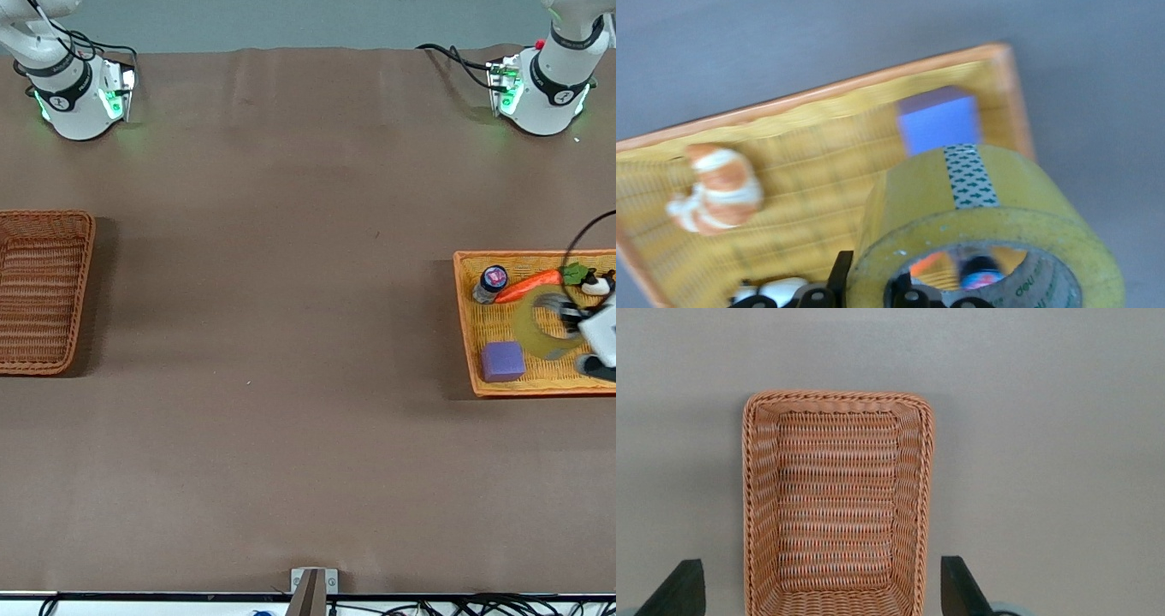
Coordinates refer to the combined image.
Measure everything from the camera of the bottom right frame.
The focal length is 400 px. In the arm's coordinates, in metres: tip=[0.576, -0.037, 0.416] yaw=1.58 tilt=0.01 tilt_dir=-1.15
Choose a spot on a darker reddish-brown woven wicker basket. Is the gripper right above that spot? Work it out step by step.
Darker reddish-brown woven wicker basket: pixel (838, 511)
Where the gripper would land: (841, 426)
Gap right in the picture ≈ -0.008 m
Gap up in the picture ≈ -0.126 m
Picture right, in the arm's axes = (cos(yaw), sin(yaw)) = (cos(1.58), sin(1.58)) = (-0.009, 1.000)
Picture up, in the arm's axes = (-sin(yaw), cos(yaw)) = (-1.000, -0.009)
Move = gap right × picture right + gap up × picture up = -0.008 × (-0.009, 1.000) + (-0.126) × (-1.000, -0.009) = (0.126, -0.007) m
Goal = tip + move = (0.576, -0.037) + (0.126, -0.007) = (0.702, -0.044) m
Length of the move = √(0.126² + (-0.007)²) = 0.126 m
Lined up (within 0.02 m)? 0.126 ≥ 0.02, so no
